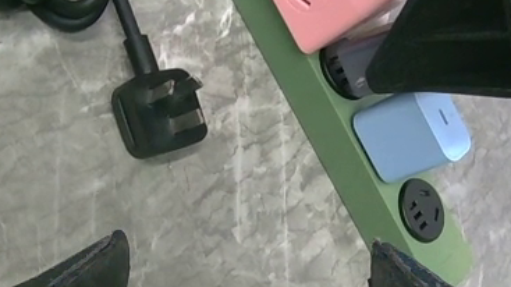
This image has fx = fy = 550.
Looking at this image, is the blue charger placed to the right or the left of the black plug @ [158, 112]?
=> right
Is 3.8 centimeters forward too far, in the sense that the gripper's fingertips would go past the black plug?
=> no
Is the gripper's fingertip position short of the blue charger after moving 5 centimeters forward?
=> yes
